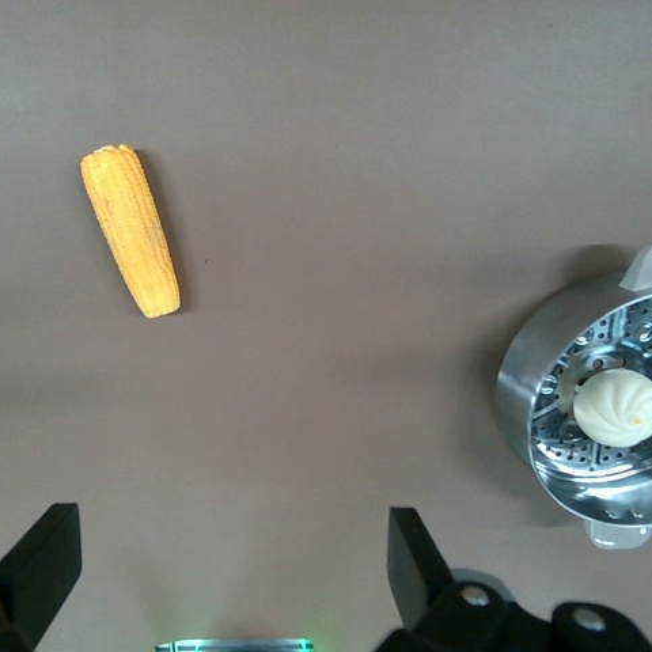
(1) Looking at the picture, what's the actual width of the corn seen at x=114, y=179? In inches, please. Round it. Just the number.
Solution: 2
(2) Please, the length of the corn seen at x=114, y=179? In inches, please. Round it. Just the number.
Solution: 6
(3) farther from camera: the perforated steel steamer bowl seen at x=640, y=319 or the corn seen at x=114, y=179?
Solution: perforated steel steamer bowl
